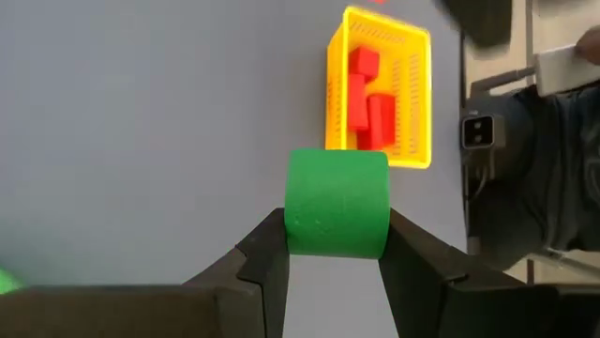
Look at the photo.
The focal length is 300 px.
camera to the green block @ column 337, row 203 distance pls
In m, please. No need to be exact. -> Its depth is about 0.09 m.
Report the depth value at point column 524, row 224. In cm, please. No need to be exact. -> Its depth is about 79 cm.
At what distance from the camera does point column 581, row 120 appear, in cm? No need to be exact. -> About 76 cm.
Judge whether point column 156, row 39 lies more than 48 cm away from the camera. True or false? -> False.
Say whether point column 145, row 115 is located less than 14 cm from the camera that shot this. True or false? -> False.
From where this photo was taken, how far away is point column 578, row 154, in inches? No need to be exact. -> Maybe 30 in.
